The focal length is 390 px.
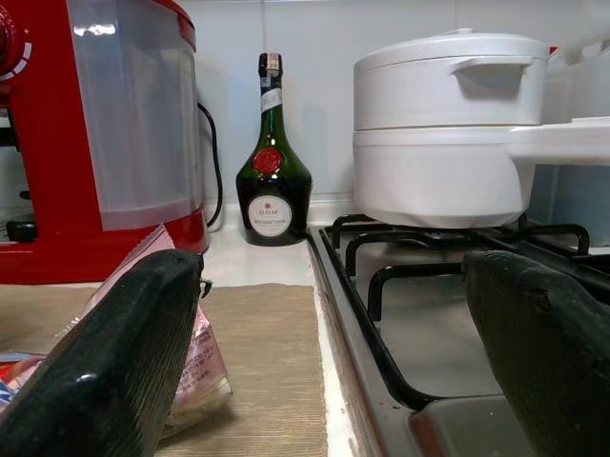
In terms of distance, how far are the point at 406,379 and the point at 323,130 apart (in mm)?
452

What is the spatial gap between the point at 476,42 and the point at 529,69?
0.054 m

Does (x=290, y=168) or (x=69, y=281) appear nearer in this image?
(x=69, y=281)

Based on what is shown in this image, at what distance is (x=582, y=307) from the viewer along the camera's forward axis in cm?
6.5

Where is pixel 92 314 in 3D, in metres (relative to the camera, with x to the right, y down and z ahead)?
(-0.035, 0.015, 0.065)

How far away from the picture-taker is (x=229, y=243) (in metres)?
0.509

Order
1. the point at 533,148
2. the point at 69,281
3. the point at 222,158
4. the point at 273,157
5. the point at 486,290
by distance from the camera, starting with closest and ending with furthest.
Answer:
the point at 486,290, the point at 533,148, the point at 69,281, the point at 273,157, the point at 222,158

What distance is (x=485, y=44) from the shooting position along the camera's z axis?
0.327 metres

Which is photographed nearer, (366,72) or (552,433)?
(552,433)

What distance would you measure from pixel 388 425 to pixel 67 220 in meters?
0.349

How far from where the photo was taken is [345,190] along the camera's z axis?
599 mm

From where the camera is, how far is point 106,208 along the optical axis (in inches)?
14.66

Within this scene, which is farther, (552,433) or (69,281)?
(69,281)

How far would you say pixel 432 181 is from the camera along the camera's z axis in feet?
1.161

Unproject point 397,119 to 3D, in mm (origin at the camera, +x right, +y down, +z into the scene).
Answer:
(89, -97, 363)

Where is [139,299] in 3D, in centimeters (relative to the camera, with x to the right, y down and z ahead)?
(-2.9, 1.4, 6.8)

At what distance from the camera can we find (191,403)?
0.155m

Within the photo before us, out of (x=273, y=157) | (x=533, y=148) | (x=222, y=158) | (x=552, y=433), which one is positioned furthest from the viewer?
(x=222, y=158)

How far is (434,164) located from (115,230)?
0.311 meters

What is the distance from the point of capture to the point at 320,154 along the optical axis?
58.5 centimetres

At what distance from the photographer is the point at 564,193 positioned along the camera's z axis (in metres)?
0.455

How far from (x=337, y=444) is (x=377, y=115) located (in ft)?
0.992
